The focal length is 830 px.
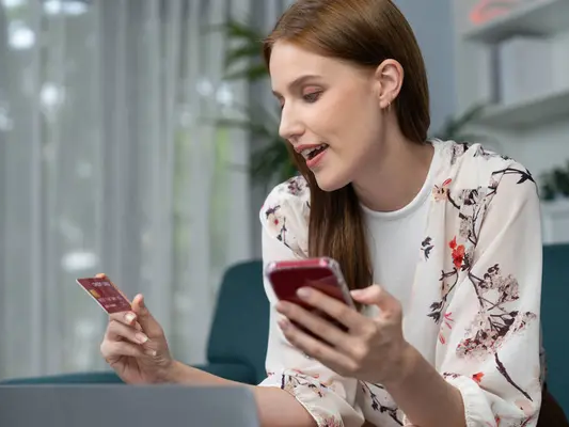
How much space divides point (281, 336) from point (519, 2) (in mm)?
1910

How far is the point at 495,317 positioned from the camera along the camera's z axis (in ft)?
3.65

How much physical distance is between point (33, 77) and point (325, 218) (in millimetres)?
1596

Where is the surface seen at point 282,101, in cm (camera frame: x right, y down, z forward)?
(0, -16, 117)

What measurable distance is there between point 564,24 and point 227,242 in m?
1.35

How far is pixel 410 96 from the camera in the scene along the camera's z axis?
121cm

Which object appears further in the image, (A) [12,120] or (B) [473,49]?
(B) [473,49]

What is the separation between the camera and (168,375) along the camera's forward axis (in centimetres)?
119

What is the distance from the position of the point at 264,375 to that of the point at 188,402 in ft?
3.80

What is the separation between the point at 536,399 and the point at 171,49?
6.71 feet

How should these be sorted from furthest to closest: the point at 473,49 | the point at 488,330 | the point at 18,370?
the point at 473,49 → the point at 18,370 → the point at 488,330

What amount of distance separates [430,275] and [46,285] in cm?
167

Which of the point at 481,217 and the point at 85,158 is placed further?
the point at 85,158

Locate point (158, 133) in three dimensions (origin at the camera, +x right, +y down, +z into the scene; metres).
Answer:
(-0.42, -0.26, 2.78)

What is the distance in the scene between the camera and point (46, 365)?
2.57m

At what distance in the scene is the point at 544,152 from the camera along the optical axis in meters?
2.90

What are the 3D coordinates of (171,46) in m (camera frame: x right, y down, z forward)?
(-0.38, -0.57, 2.82)

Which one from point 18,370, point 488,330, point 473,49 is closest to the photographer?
point 488,330

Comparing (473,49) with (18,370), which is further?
(473,49)

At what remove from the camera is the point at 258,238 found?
2.96 meters

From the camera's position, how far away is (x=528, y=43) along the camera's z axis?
2.79m

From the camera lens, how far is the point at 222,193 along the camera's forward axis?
290 centimetres

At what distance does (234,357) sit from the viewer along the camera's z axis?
1.99 m
